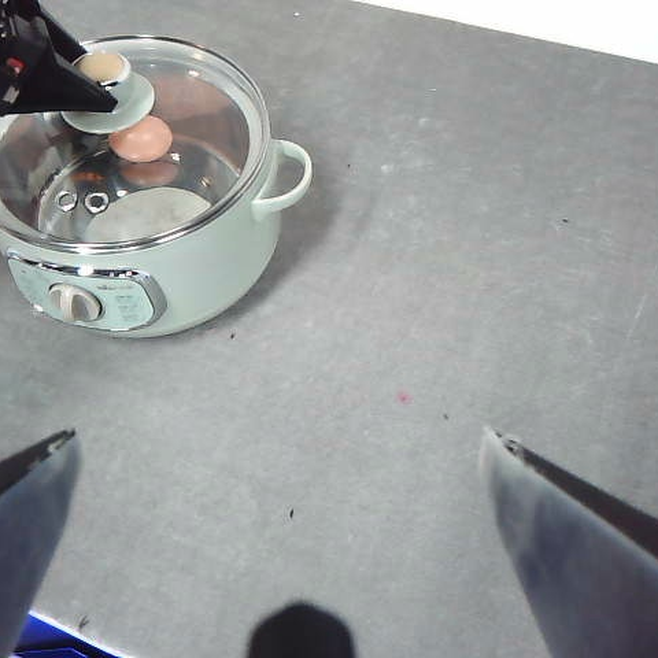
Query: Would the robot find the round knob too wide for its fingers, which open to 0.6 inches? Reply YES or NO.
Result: YES
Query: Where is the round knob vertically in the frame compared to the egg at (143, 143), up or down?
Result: Down
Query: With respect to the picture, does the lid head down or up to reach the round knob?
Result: Down
